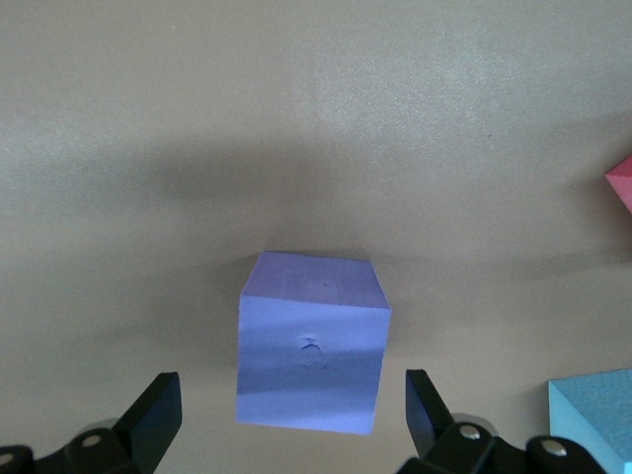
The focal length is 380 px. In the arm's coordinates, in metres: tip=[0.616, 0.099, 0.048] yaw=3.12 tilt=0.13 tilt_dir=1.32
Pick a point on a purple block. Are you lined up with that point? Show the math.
Purple block: pixel (314, 341)
Where the gripper would land: (293, 377)
Error right in the image ≈ 0.010 m
Error up in the image ≈ 0.020 m
Image right, in the arm's axes = (cos(yaw), sin(yaw)) = (cos(3.12), sin(3.12)) = (-1.000, 0.022)
Image up, in the arm's axes = (-sin(yaw), cos(yaw)) = (-0.022, -1.000)
Move = error right × image right + error up × image up = 0.010 × (-1.000, 0.022) + 0.020 × (-0.022, -1.000) = (-0.010, -0.020) m
Goal = tip + move = (0.616, 0.099) + (-0.010, -0.020) = (0.606, 0.079) m
Length of the move = √((-0.010)² + (-0.020)²) = 0.022 m
Lined up (within 0.02 m)? 0.022 ≥ 0.02, so no
